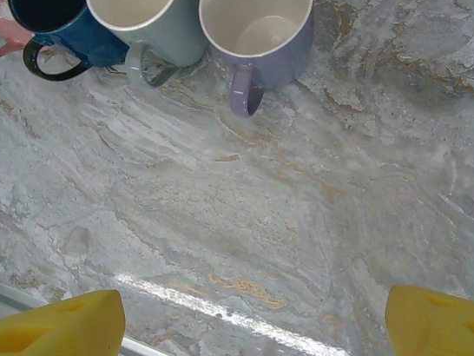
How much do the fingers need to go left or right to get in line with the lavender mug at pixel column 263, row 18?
Right 1.2 cm.
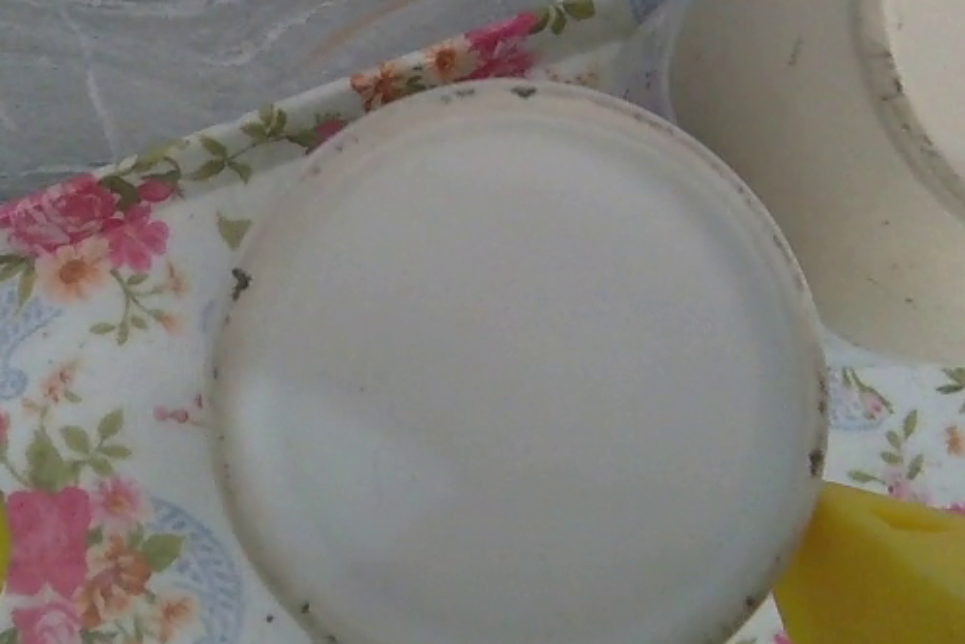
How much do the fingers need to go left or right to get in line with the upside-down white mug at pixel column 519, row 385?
Right 1.4 cm.
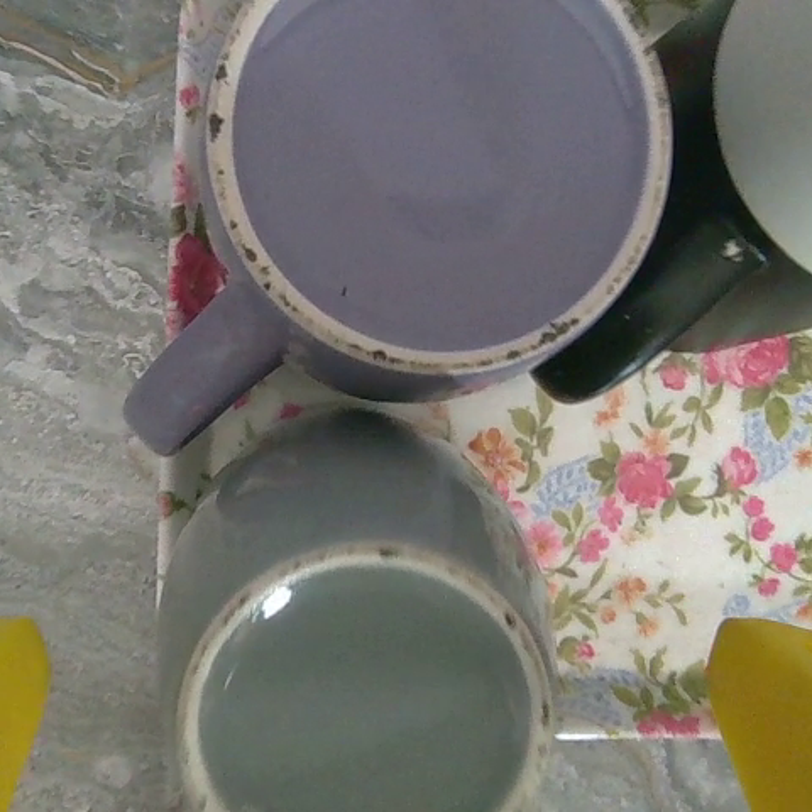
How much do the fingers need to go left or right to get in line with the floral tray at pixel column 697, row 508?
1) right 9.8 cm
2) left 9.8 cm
1)
